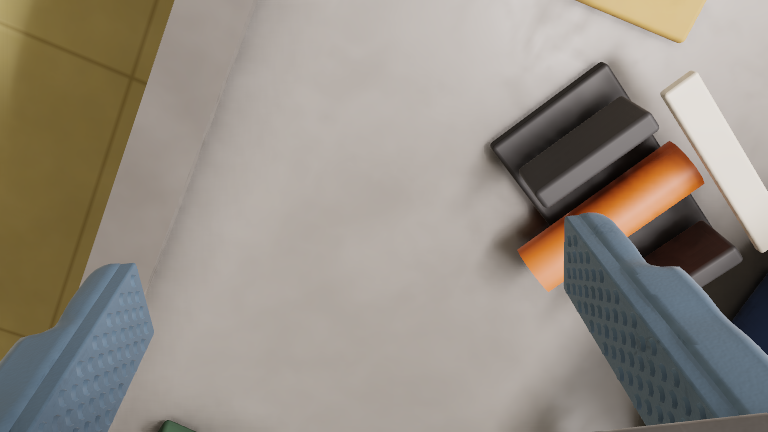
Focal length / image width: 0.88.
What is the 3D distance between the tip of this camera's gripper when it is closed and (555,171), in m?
0.267

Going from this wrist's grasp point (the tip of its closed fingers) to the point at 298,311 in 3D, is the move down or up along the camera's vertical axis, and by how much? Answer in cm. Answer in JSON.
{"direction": "down", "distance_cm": 5.6}

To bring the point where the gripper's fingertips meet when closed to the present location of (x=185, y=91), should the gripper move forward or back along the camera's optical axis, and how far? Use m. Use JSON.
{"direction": "forward", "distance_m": 0.238}

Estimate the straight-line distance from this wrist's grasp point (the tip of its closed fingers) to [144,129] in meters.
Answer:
0.289

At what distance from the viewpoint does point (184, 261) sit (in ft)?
1.567

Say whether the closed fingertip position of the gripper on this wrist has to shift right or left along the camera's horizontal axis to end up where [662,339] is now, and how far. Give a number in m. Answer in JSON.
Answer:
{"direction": "right", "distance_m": 0.053}

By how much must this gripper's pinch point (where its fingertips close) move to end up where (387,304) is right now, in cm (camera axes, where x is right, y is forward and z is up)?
(1.0, 33.8, -5.1)

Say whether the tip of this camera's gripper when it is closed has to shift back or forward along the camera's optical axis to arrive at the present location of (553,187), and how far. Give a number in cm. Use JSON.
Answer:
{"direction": "forward", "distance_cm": 23.5}

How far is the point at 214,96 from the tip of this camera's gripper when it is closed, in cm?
27.2

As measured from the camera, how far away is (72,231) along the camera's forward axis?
1299mm

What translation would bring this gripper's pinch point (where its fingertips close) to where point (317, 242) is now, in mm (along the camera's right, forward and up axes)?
(-40, 315, -4)

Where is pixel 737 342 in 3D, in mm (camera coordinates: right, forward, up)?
(56, 108, -20)

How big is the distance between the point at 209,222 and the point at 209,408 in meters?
0.159

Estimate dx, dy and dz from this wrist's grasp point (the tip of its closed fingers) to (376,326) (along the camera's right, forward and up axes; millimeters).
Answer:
(1, 345, -69)

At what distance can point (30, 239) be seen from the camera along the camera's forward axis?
1.300m

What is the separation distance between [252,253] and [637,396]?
1.252 feet

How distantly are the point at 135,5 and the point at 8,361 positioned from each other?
45.14 inches

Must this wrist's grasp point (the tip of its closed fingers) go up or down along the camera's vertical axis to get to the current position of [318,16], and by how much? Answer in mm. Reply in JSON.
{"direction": "up", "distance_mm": 137}

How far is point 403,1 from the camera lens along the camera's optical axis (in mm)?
417

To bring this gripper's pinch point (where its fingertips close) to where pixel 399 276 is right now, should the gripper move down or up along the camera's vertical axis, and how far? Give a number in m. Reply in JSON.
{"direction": "down", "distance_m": 0.030}
